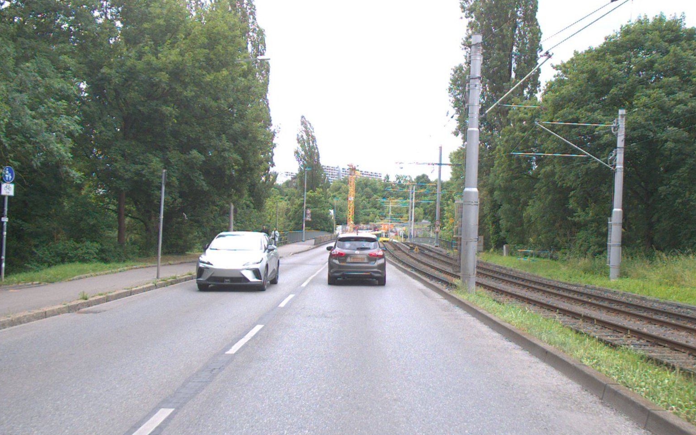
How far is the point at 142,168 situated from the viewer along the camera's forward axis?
1093 inches

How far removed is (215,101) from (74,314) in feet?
58.2

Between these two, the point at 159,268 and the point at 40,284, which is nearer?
the point at 40,284

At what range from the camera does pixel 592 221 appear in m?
44.6

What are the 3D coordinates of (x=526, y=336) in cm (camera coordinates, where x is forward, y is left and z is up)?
(1018, -252, -160)

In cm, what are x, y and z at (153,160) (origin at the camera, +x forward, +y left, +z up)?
(2798, 738, 204)

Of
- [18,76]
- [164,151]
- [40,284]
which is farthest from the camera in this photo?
[164,151]

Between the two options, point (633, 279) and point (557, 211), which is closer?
point (633, 279)

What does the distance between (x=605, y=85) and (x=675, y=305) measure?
16.9 meters

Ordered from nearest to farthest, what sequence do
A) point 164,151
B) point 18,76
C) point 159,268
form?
point 18,76, point 159,268, point 164,151

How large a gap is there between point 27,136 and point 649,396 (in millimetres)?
19921

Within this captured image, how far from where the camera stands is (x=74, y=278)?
20111mm

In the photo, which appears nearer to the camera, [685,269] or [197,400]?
[197,400]

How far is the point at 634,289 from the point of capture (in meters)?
27.0

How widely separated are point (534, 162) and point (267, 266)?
35.9 meters

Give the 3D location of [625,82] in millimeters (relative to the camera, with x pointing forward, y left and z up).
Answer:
(36109, -13881, 6451)

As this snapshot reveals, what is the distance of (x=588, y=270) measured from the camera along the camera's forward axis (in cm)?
3521

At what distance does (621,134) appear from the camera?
102 feet

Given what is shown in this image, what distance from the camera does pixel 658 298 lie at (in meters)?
23.9

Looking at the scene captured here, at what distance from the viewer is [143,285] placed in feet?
60.7

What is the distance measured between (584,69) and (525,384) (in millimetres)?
32996

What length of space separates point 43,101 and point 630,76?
88.0 feet

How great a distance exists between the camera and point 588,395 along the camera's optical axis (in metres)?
6.96
